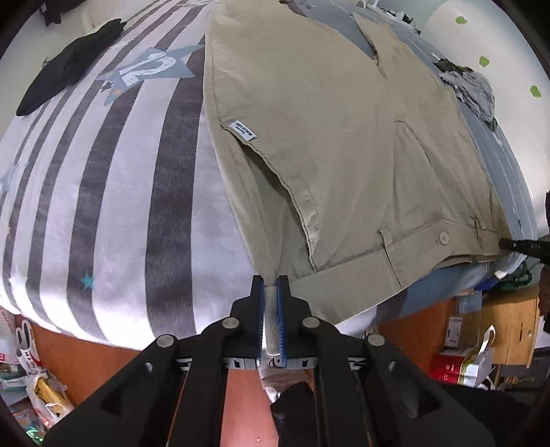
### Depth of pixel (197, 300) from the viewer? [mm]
About 124 mm.

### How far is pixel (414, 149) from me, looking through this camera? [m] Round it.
About 0.17 m.

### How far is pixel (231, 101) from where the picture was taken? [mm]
About 154 mm.

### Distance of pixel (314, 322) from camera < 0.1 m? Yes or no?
Yes.

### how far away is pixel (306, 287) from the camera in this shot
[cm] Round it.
About 12 cm.

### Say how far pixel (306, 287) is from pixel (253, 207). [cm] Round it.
About 6 cm.

